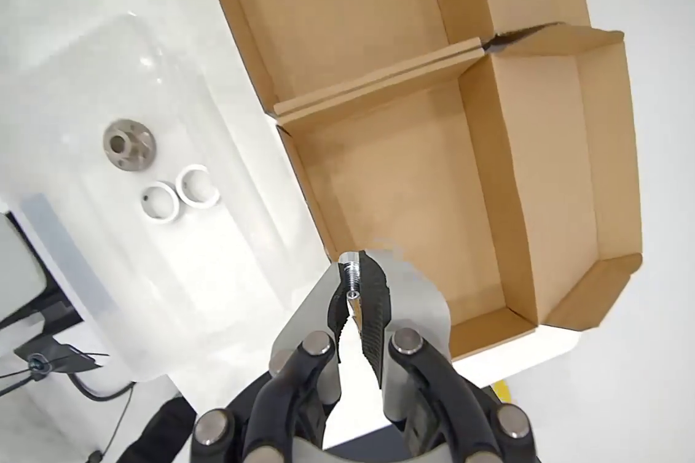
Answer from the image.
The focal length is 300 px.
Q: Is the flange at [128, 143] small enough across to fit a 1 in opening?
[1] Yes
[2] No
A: [2]
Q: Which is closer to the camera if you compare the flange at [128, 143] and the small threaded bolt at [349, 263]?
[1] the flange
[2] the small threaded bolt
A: [2]
